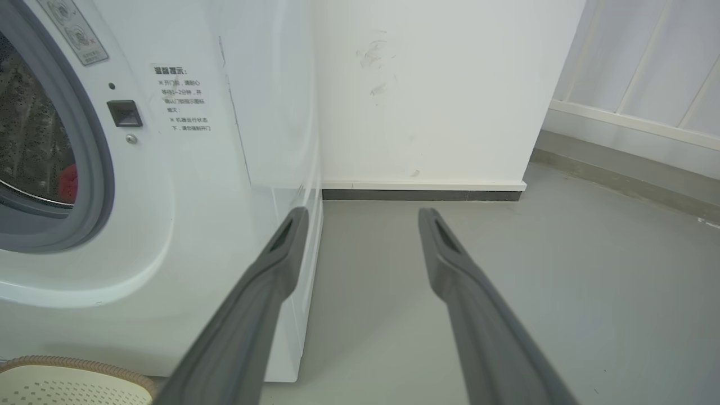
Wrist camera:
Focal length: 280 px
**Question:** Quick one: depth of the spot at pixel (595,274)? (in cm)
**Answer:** 71.5 centimetres

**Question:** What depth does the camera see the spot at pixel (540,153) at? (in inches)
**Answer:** 49.2 inches

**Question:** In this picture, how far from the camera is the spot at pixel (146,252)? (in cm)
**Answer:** 32.2 centimetres

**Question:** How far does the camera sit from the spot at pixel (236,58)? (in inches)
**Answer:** 8.5 inches

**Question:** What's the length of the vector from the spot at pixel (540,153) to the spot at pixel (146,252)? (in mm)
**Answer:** 1444 millimetres

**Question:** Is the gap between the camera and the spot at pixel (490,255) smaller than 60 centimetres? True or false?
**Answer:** false

